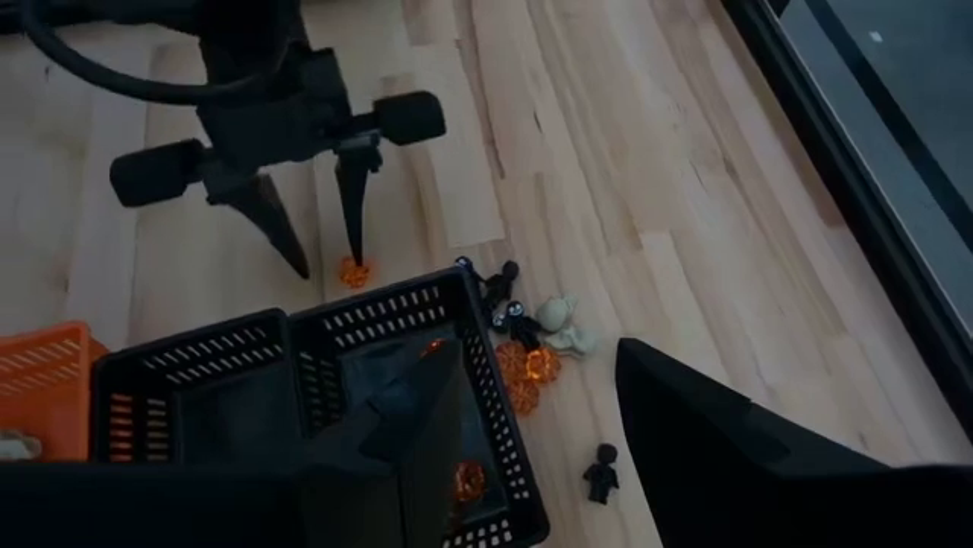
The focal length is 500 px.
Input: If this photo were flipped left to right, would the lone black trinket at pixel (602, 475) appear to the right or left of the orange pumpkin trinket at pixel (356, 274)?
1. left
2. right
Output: 1.
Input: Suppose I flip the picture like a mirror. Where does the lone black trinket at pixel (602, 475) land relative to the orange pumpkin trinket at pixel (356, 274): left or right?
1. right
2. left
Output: 2.
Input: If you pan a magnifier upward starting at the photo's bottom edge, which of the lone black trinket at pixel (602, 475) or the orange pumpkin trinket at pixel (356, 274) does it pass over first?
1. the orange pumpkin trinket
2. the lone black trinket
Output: 2.
